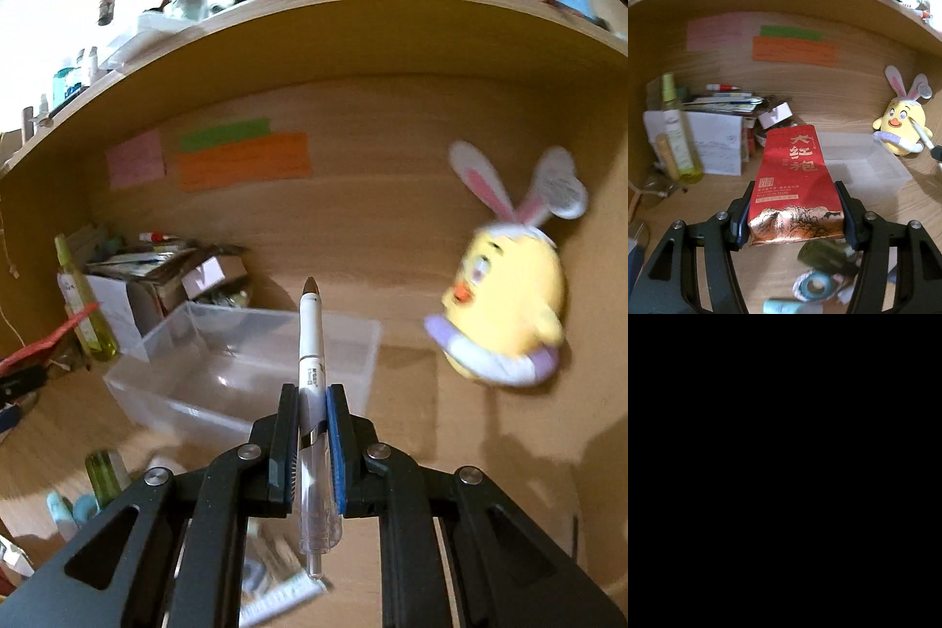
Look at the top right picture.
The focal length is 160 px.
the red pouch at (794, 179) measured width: 2.0 in
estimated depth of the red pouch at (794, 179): 4.1 in
